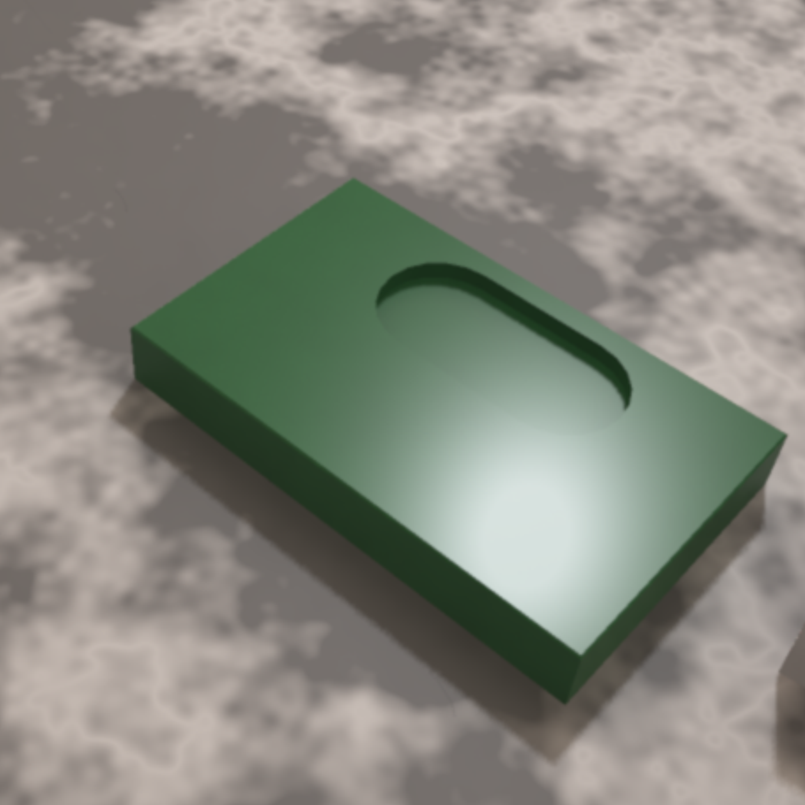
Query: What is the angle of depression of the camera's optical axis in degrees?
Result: 48
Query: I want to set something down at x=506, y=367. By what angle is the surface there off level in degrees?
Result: 0
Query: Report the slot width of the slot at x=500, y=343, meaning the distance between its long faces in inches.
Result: 1.2
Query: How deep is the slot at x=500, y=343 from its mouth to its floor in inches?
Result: 0.2
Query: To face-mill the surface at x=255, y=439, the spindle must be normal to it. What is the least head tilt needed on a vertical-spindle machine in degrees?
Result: 90
